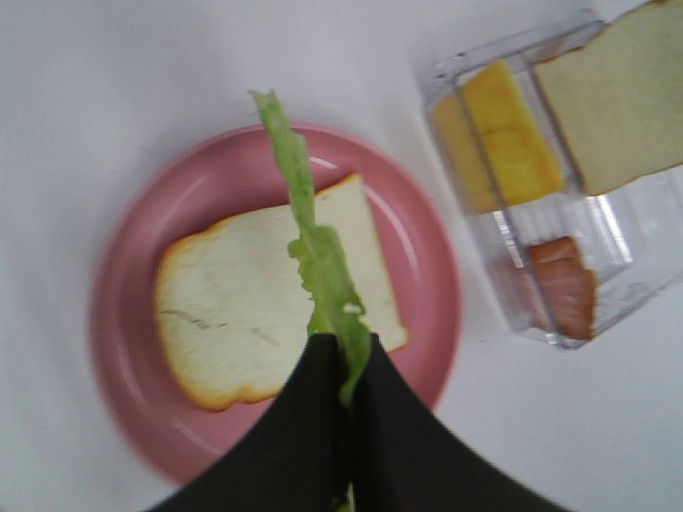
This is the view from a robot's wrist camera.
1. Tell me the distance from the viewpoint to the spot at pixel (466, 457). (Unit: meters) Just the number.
0.072
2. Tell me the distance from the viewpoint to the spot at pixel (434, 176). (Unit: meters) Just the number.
0.356
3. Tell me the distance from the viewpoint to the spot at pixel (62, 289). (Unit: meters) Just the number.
0.283
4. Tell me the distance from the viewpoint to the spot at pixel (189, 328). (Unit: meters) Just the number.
0.273
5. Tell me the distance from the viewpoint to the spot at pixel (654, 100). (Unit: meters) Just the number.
0.324
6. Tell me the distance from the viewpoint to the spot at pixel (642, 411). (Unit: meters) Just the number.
0.390
